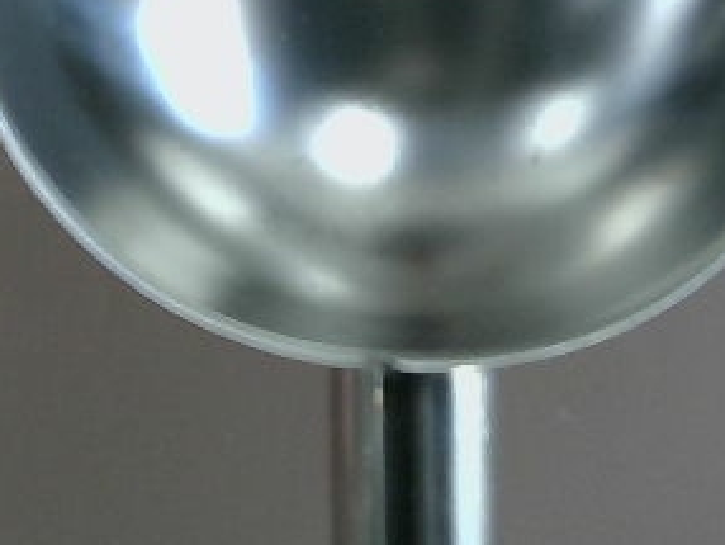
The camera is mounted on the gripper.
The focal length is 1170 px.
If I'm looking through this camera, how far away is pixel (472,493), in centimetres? 12.1 centimetres.
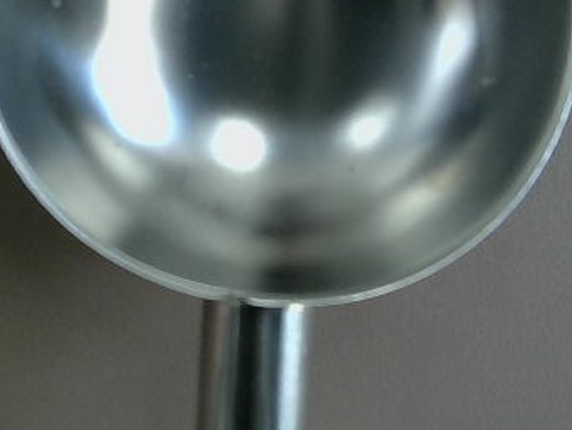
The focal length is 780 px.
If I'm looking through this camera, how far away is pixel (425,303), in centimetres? 18.2 centimetres.
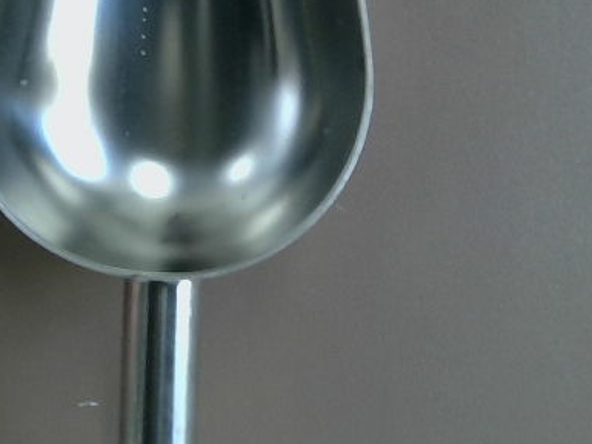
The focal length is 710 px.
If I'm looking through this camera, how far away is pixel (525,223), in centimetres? 22.8 centimetres.
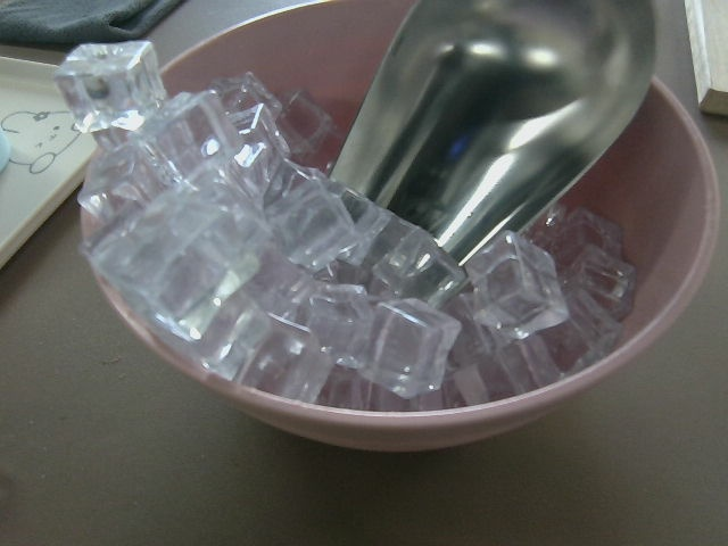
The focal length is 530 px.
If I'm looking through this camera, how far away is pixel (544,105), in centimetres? 16.2 centimetres.
